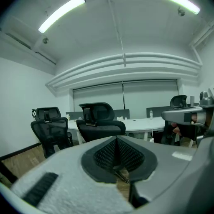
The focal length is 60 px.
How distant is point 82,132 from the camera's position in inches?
24.61

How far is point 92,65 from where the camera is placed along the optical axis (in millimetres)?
1304

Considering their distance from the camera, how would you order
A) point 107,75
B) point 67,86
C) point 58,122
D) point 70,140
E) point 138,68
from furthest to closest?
point 67,86
point 107,75
point 138,68
point 70,140
point 58,122

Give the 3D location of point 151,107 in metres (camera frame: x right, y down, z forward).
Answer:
(0.986, 0.024, 1.191)

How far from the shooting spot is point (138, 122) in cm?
108.0

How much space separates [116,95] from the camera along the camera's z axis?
1.717 metres

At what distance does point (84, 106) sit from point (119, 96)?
1.337 meters

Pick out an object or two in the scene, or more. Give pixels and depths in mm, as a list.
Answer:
- chair (100, 121): 489 mm

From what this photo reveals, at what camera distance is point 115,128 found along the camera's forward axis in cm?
46.1

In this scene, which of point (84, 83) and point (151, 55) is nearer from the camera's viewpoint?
point (151, 55)

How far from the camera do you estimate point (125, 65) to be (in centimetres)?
119.9

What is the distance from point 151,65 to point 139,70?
326 mm

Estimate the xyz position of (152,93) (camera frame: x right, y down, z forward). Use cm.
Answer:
(120.4, -36.8, 141.9)

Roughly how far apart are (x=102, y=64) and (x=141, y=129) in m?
1.451

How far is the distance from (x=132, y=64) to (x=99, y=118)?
148.1 centimetres

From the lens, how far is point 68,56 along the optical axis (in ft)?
6.113

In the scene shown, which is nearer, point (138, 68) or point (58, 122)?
point (58, 122)

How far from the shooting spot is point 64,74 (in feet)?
4.549
